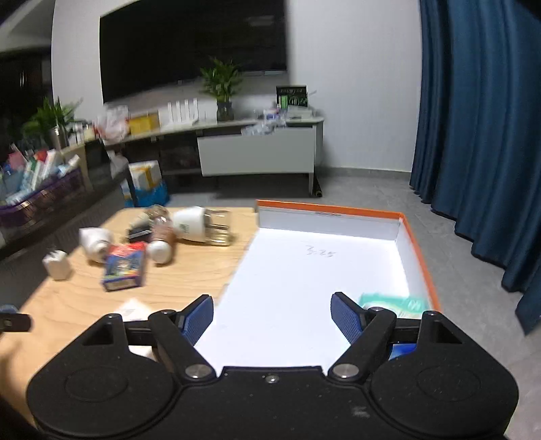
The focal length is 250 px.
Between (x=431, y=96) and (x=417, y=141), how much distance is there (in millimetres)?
316

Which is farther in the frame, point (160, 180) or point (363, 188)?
point (363, 188)

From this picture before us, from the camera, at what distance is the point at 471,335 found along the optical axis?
0.570 meters

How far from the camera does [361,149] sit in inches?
61.84

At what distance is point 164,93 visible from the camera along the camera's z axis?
1.416m

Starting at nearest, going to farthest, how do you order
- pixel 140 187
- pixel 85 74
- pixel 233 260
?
pixel 233 260, pixel 140 187, pixel 85 74

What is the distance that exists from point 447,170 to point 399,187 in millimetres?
461

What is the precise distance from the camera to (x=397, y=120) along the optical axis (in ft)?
4.568

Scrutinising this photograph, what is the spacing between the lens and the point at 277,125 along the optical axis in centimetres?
116.7

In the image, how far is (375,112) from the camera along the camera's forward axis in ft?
4.580

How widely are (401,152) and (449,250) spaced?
87.5 centimetres

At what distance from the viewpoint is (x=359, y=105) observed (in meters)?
1.393

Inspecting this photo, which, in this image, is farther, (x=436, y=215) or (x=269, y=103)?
(x=269, y=103)

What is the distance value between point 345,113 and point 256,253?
56.92 inches

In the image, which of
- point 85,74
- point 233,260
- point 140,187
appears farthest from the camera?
point 85,74

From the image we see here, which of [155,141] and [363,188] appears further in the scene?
[363,188]

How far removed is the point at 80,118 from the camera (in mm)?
1499

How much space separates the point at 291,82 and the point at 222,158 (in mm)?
697

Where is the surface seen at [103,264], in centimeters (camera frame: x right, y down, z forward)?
(-28.0, 4.4, 35.0)

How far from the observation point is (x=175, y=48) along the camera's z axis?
3.947 ft

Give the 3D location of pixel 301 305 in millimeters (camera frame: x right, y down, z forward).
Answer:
(33, 77, 275)

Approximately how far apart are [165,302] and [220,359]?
114 mm

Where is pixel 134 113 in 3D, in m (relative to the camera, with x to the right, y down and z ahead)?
(-1.018, -0.914, 1.492)
